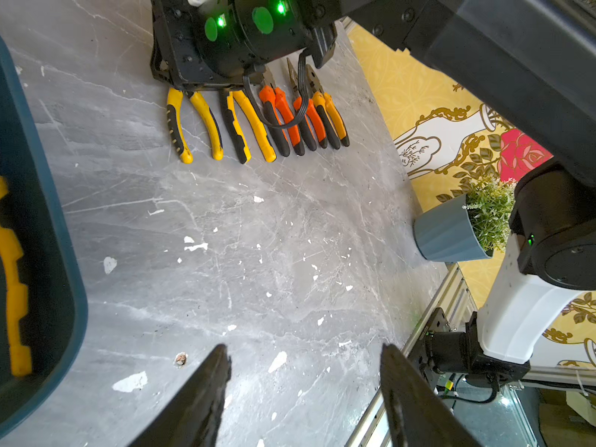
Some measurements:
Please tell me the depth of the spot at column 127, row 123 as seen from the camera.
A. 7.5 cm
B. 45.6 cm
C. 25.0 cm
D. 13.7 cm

C

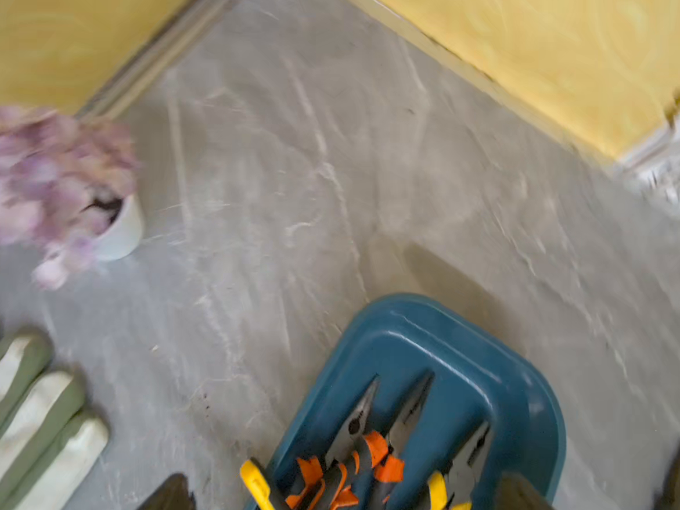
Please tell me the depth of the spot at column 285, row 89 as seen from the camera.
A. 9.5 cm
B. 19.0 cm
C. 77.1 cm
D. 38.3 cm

D

